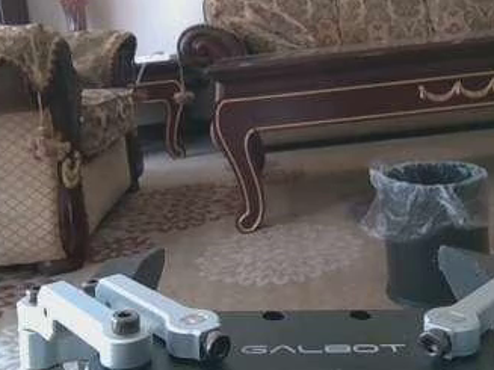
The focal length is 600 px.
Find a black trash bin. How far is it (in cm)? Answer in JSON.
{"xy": [429, 206], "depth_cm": 115.2}
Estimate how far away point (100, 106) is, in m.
1.828
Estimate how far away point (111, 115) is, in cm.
189.6
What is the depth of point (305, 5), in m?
3.429
